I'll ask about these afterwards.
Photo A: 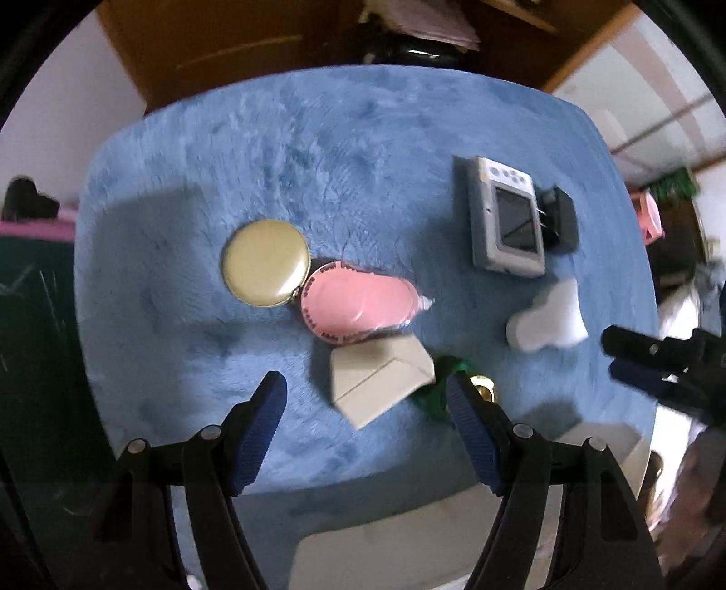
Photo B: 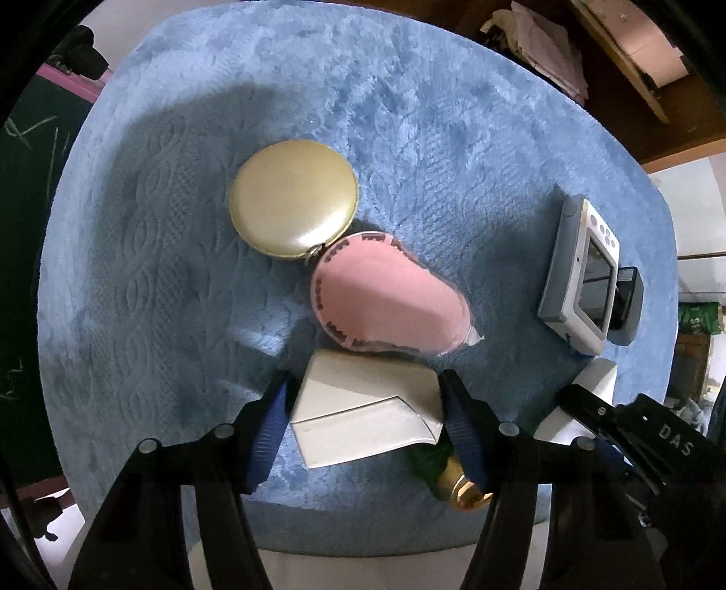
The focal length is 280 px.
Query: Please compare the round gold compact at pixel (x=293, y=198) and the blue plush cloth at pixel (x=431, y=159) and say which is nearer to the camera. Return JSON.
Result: {"estimate": "round gold compact"}
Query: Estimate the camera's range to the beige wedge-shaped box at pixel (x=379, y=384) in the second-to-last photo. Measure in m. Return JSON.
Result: {"estimate_m": 0.146}
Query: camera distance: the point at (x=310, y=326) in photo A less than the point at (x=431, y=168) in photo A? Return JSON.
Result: {"estimate": true}
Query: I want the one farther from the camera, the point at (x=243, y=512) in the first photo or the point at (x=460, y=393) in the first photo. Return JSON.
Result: {"estimate": "point at (x=243, y=512) in the first photo"}
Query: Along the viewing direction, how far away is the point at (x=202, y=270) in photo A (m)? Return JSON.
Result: {"estimate_m": 0.155}
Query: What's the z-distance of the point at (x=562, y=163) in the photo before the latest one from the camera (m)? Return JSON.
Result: {"estimate_m": 0.214}
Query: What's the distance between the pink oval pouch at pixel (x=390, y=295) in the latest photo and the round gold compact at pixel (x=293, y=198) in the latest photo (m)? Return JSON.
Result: {"estimate_m": 0.053}
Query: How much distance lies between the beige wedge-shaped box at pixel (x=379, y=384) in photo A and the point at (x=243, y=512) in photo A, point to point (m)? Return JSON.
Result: {"estimate_m": 0.140}
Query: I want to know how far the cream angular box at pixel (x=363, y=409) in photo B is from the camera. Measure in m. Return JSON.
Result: {"estimate_m": 0.097}
